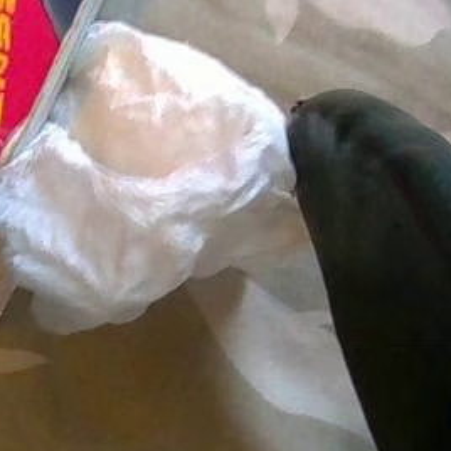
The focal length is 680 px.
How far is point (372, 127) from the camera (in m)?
0.086
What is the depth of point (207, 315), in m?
0.117
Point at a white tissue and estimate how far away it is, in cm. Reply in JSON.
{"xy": [155, 180], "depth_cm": 9.9}
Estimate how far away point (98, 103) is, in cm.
10.7
